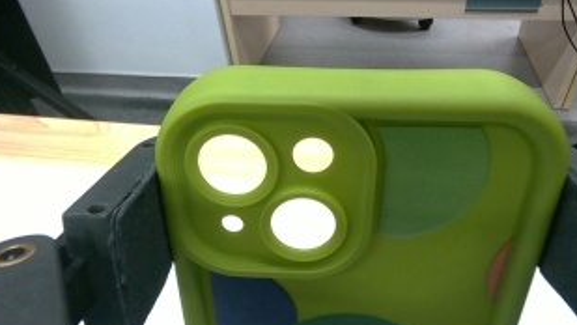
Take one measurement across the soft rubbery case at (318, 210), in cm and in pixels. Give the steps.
Actual size ≈ 7.5 cm
Endpoints: (165, 210), (553, 210)
Apparent size = 553 - 165 = 388 px
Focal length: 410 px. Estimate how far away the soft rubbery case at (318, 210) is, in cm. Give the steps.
Distance from the camera = focal length × actual size / apparent size = 410 × 7.5 / 388 = 7.9 cm
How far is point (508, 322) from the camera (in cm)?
8.6
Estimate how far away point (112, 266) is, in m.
0.065
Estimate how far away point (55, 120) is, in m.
0.495
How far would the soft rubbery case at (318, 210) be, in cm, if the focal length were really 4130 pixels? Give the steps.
Distance from the camera = focal length × actual size / apparent size = 4130 × 7.5 / 388 = 79.8 cm
